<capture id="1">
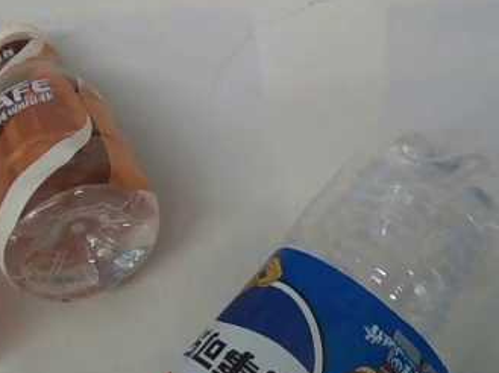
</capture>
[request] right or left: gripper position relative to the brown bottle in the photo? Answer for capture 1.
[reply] Right.
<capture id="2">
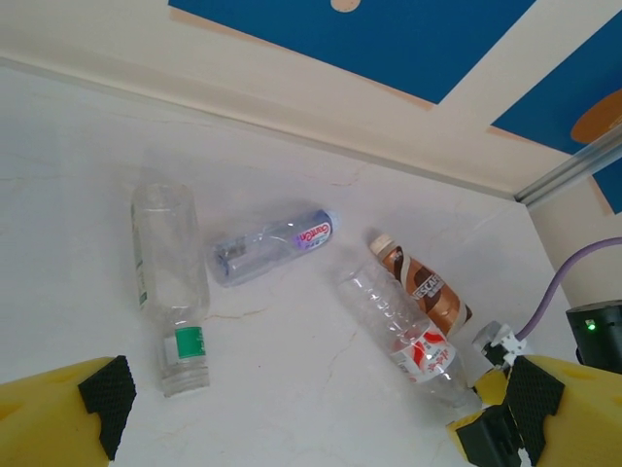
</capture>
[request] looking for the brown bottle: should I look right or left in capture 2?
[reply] Right.
